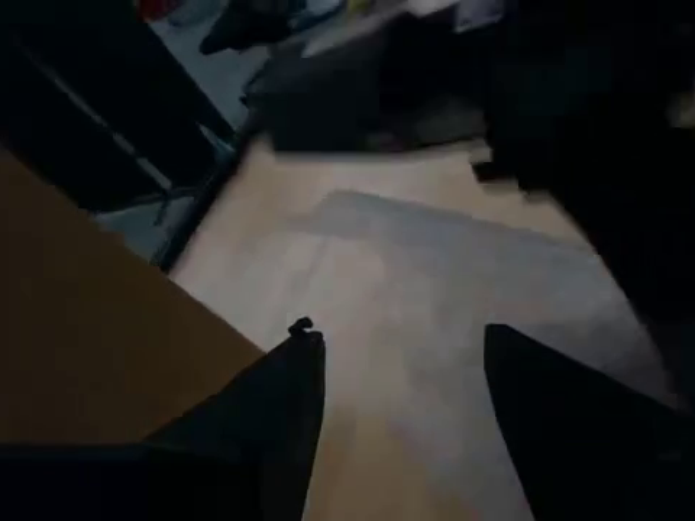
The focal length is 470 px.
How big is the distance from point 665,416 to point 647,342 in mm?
202

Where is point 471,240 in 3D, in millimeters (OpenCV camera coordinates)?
(89, -14, 333)

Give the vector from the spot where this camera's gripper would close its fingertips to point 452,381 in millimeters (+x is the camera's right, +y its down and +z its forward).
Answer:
(49, 51, 165)

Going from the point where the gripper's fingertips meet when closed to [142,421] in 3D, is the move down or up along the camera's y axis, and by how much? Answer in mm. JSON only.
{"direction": "down", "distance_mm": 61}

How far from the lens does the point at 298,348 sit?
9.1 cm

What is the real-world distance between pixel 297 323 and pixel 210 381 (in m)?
0.132

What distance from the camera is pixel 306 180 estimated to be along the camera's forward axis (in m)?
0.504

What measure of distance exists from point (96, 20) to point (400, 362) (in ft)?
6.096

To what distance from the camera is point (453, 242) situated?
0.341 m

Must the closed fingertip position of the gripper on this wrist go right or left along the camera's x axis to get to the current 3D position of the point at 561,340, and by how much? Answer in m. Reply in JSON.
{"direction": "right", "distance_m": 0.105}

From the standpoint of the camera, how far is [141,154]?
7.372 feet

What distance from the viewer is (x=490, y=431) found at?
0.244m

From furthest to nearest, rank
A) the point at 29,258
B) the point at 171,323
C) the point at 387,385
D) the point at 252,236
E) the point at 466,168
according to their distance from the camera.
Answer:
the point at 252,236, the point at 466,168, the point at 387,385, the point at 171,323, the point at 29,258

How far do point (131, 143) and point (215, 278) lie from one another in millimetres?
2008

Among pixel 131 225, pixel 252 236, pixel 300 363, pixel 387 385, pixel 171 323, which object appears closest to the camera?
pixel 300 363

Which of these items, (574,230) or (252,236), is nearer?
(574,230)

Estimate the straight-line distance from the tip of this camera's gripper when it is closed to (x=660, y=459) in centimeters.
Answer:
6.1

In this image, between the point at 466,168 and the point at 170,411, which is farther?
the point at 466,168

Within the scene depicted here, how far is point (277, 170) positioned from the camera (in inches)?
21.79

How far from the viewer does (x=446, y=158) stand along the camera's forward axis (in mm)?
407

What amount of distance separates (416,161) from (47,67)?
2.146 m

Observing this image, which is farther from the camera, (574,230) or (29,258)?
(574,230)

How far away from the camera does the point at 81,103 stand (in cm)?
209.4

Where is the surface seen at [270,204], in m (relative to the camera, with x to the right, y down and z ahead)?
(-0.083, -0.060, 0.510)

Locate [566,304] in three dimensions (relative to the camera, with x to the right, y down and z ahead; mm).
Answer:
(127, 25, 266)

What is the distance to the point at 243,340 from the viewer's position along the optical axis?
0.259 meters

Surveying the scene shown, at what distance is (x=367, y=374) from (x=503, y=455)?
4.02 inches
